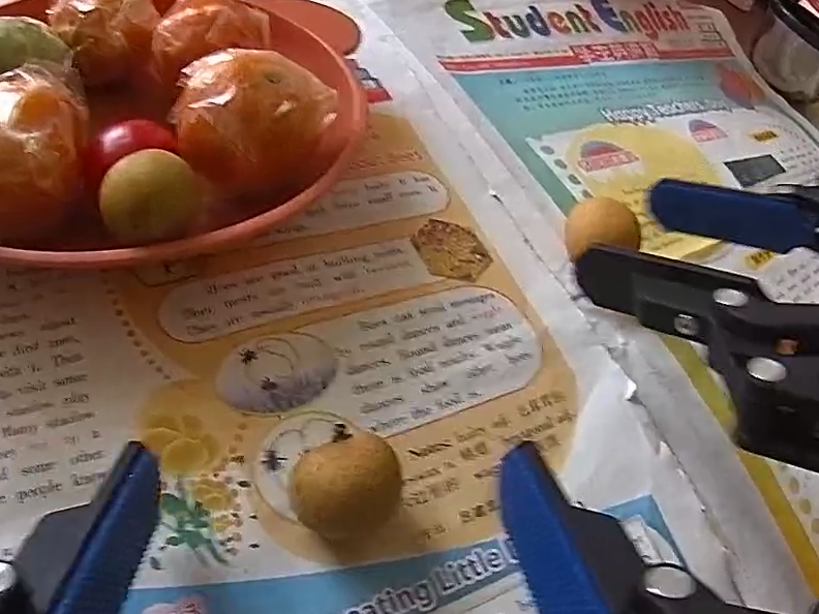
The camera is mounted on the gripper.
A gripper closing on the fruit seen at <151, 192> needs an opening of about 2.5 centimetres.
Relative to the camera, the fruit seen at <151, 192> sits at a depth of 14.1 centimetres.
